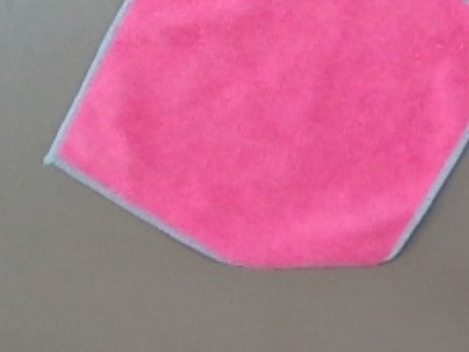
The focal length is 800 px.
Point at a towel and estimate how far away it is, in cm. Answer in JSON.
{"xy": [289, 89], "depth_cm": 53.2}
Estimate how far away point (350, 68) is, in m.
0.53
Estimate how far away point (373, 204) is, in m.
0.55
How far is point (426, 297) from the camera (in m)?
0.56
